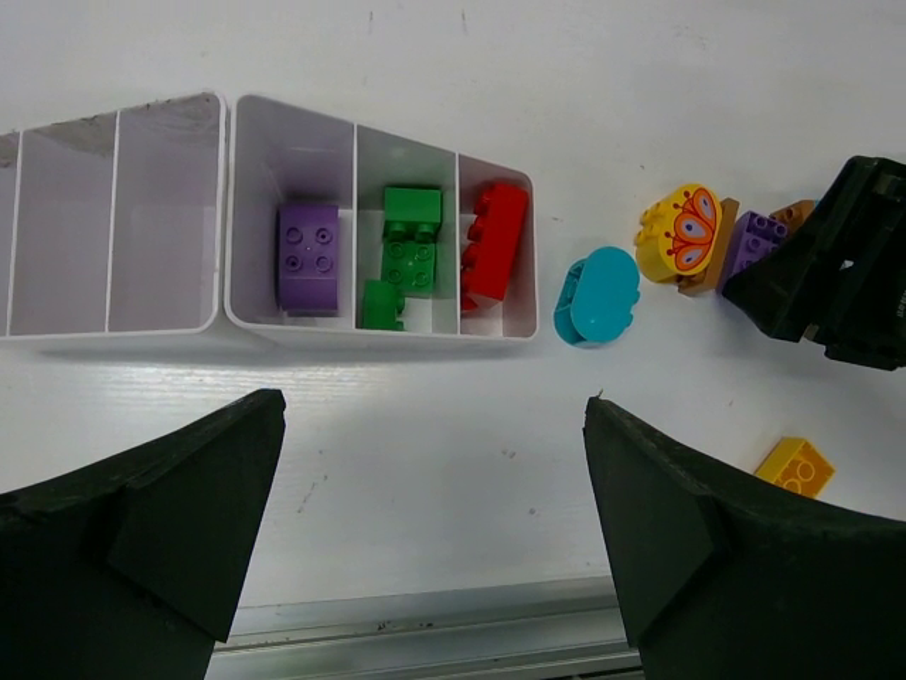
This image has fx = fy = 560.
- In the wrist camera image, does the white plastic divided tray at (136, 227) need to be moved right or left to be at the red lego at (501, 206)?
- Right.
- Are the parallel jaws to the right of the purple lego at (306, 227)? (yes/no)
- Yes.
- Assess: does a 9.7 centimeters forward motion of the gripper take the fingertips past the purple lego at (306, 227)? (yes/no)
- No.
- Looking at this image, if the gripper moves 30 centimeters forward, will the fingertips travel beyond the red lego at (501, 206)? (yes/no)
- Yes.
